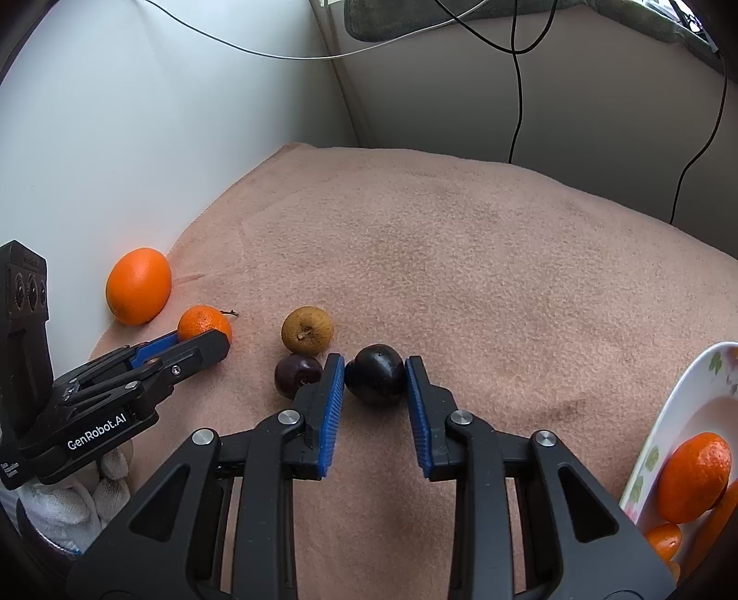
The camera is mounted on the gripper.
If you measured straight from the surface at (540, 240) to the surface at (476, 155) with a ruler, what would you get? -> About 24.3 centimetres.
Can you tell how far the surface at (476, 155) is from the camera? -> About 33.5 centimetres.
What is the true 3D distance from the surface at (199, 76) to the surface at (199, 291)? -> About 23.5 centimetres.
What is the distance between the surface at (466, 286) and the surface at (256, 270), measured point to point? -> About 14.6 centimetres.
Checking: how far is the surface at (199, 291) from my camera right now? -> About 20.6 centimetres.
From where this photo was taken, how far away is the surface at (406, 297)? -> About 15.3 centimetres.
Need depth of the surface at (256, 270) from the camera. -> About 19.9 centimetres.
Distance from camera to the surface at (466, 286): does it exceed 6 centimetres? (yes/no) -> Yes.
